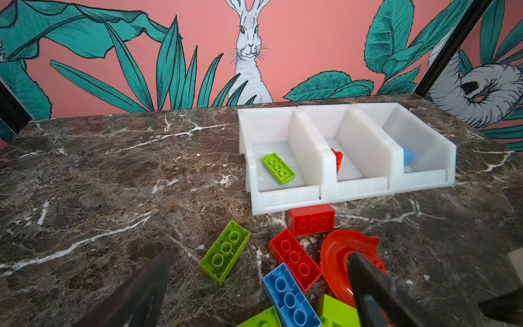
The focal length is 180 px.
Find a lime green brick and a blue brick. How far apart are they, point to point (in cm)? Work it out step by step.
Lime green brick: at (280, 170), depth ≈ 33.4 cm
Blue brick: at (297, 314), depth ≈ 19.6 cm
Offset across the image ≈ 13.3 cm
Depth offset = 33.4 − 19.6 = 13.8 cm
Total distance = √(offset across the image² + depth offset²) = √(13.3² + 13.8²) = 19.2 cm
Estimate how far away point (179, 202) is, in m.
0.29
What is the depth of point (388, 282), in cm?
7.1
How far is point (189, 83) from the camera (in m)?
0.48
